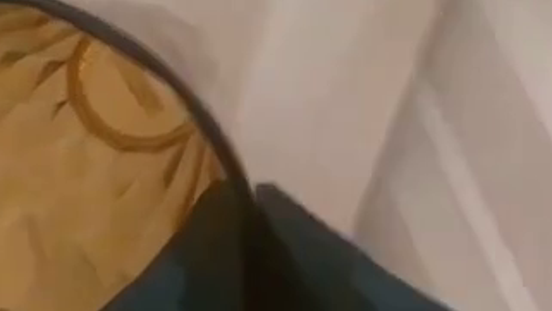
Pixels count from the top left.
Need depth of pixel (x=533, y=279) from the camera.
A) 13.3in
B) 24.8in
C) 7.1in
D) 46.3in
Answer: A
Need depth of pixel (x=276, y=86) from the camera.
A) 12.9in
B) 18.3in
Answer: A
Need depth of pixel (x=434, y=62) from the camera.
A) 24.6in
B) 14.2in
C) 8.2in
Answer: B
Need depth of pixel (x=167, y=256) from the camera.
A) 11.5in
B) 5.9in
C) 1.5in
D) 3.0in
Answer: D
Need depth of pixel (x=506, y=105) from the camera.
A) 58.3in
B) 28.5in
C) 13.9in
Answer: C
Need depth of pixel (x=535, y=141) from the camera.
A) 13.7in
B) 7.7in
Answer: A
